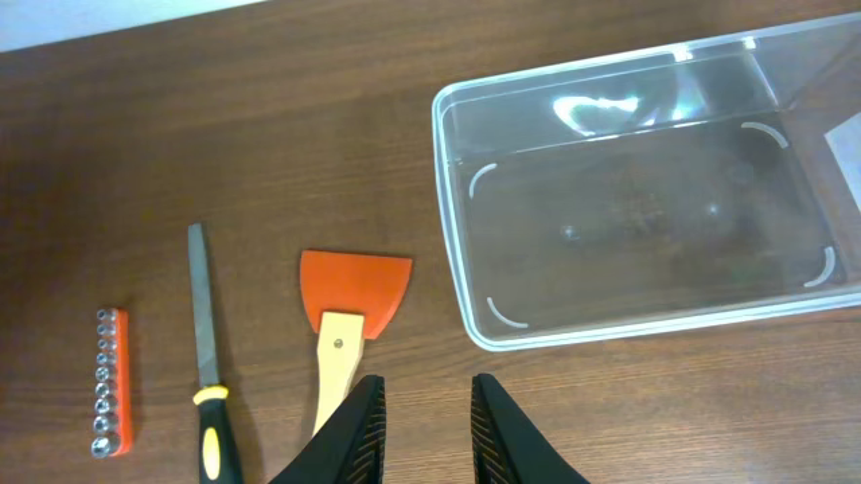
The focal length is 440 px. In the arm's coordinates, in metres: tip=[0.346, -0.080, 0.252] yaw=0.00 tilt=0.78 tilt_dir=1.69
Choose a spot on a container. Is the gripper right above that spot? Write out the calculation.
Container: at (650, 168)
Going straight down, the gripper lands at: (467, 390)
Gap right in the image ≈ 0.162 m
Gap up in the image ≈ 0.184 m
Image right, in the arm's axes = (cos(yaw), sin(yaw)) = (cos(0.00), sin(0.00)) = (1.000, 0.000)
Image up, in the arm's axes = (-sin(yaw), cos(yaw)) = (0.000, 1.000)
Move = gap right × image right + gap up × image up = 0.162 × (1.000, 0.000) + 0.184 × (0.000, 1.000) = (0.162, 0.184) m
New position = tip + move = (0.346, -0.080) + (0.162, 0.184) = (0.508, 0.104) m
Distance to move = √(0.162² + 0.184²) = 0.245 m
Lined up (within 0.02 m)? 0.245 ≥ 0.02, so no
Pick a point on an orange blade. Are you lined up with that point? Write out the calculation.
Orange blade: at (354, 283)
Going straight down, the gripper lands at: (467, 390)
Gap right in the image ≈ -0.095 m
Gap up in the image ≈ 0.086 m
Image right, in the arm's axes = (cos(yaw), sin(yaw)) = (cos(0.00), sin(0.00)) = (1.000, 0.000)
Image up, in the arm's axes = (-sin(yaw), cos(yaw)) = (0.000, 1.000)
Move = gap right × image right + gap up × image up = -0.095 × (1.000, 0.000) + 0.086 × (0.000, 1.000) = (-0.095, 0.086) m
New position = tip + move = (0.346, -0.080) + (-0.095, 0.086) = (0.251, 0.006) m
Distance to move = √((-0.095)² + 0.086²) = 0.128 m
Lined up (within 0.02 m)? 0.128 ≥ 0.02, so no
